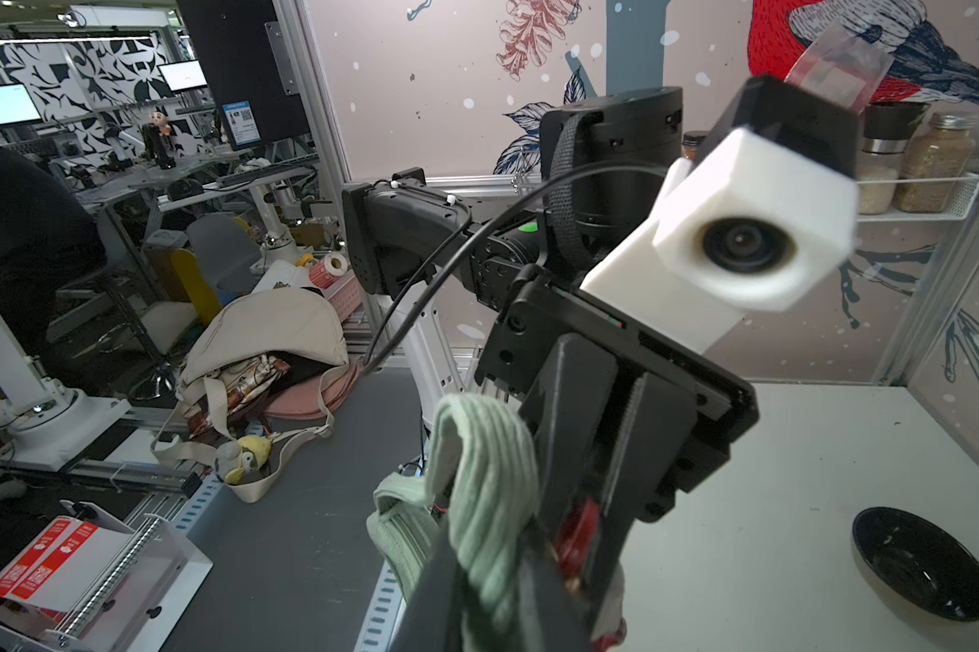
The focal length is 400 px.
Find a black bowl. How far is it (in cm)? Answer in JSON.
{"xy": [916, 558], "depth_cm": 47.6}
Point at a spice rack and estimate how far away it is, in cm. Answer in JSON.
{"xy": [892, 215], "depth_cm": 55.0}
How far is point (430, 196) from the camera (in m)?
0.37
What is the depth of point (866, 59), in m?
0.50
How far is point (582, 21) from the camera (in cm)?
59.2
